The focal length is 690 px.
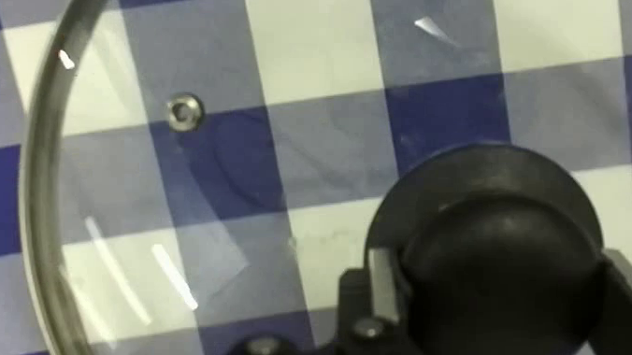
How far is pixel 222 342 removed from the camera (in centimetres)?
27.0

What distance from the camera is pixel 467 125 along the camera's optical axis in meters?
0.251

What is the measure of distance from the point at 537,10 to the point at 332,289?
0.128 m

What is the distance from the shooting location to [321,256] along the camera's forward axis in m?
0.262

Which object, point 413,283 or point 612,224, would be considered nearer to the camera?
point 413,283

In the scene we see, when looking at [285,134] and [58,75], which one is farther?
[285,134]

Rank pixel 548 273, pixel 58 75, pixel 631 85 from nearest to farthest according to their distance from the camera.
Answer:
pixel 548 273 → pixel 58 75 → pixel 631 85

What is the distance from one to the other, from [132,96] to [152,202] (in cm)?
3.9

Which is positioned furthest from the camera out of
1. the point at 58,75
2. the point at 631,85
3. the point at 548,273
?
the point at 631,85

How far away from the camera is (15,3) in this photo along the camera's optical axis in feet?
0.844

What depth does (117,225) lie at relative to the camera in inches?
10.33

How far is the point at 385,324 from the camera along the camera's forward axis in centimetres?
12.6

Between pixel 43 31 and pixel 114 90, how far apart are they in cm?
3.4

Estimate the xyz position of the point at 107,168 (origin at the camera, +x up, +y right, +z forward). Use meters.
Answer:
(0.003, -0.076, 0.259)

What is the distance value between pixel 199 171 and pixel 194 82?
3.2 cm

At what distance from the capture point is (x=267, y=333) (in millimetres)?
268

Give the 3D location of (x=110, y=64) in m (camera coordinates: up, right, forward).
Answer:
(0.040, -0.072, 0.252)

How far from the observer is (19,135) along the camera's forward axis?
0.266m

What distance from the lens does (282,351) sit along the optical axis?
0.379ft

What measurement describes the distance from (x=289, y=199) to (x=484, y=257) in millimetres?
123

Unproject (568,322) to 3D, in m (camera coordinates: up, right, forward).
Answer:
(-0.032, 0.056, 0.147)

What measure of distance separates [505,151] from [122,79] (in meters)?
0.148

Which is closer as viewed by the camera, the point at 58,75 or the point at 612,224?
the point at 58,75
